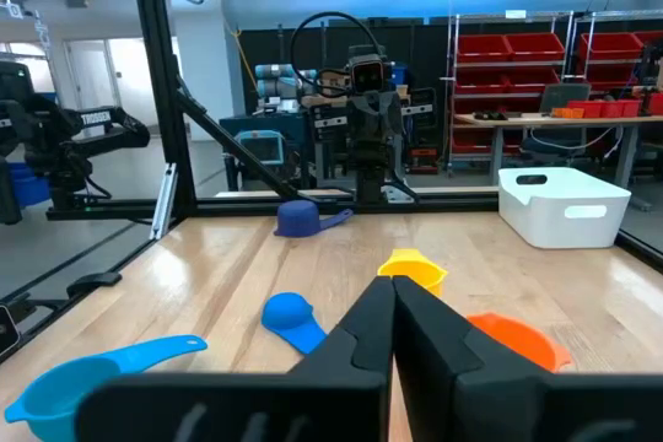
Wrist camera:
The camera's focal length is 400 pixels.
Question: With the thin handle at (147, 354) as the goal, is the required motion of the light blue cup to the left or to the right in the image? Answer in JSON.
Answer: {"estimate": "right"}

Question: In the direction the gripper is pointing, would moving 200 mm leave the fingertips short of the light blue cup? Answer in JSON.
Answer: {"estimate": false}

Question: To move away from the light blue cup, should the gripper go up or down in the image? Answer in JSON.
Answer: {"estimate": "up"}

